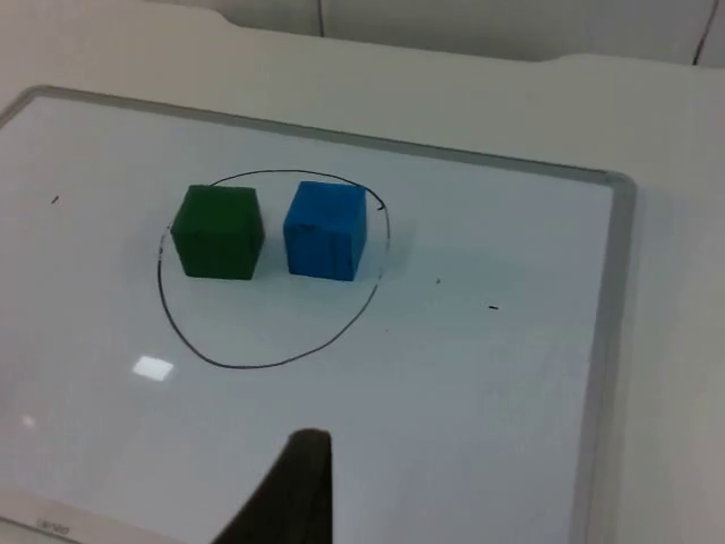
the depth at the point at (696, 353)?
0.455 meters.
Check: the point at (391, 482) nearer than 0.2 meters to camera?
Nope.
